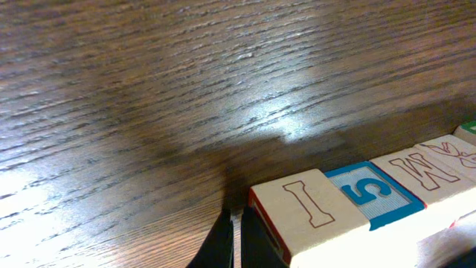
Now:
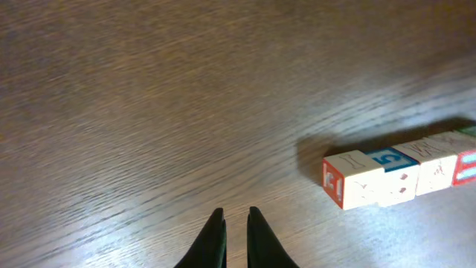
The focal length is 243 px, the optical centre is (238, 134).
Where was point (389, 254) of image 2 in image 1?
out of view
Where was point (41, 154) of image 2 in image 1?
out of view
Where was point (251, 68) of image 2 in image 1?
out of view
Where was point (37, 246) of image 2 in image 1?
out of view
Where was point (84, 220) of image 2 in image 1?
out of view
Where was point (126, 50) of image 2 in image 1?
out of view
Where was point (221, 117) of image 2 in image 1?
out of view
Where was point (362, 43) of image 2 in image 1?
out of view
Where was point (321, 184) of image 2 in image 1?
hidden
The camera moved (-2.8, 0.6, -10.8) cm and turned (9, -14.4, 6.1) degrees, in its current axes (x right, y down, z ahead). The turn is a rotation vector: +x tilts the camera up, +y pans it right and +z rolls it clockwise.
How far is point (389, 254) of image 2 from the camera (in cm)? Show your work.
Match in image 1: out of view, so can't triangulate
Depth: about 25.3 cm
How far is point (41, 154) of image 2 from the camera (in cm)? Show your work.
Match in image 1: out of view, so can't triangulate
Depth: about 14.7 cm
